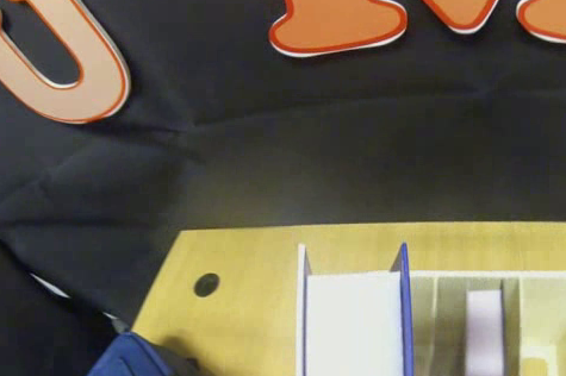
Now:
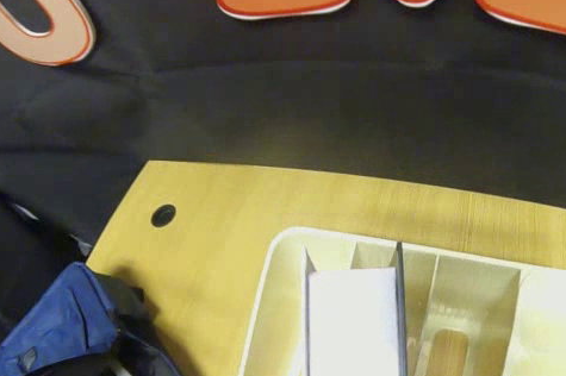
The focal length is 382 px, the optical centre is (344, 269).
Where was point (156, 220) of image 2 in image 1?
[199, 290]
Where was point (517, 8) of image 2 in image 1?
[554, 26]
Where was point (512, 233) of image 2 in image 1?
[564, 254]
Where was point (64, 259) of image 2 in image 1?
[106, 337]
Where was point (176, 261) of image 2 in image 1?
[228, 327]
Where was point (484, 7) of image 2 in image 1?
[527, 28]
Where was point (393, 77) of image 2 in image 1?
[444, 110]
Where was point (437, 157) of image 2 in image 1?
[485, 189]
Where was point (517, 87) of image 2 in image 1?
[559, 105]
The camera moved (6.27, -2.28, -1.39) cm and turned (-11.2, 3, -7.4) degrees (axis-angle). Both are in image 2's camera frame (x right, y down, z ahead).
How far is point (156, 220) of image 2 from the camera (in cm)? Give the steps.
Same point in image 1: (199, 290)
Lens distortion: too large to triangulate
Estimated depth: about 67.9 cm
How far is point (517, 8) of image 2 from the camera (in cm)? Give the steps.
Same point in image 1: (554, 26)
Lens distortion: too large to triangulate
Estimated depth: about 19.3 cm
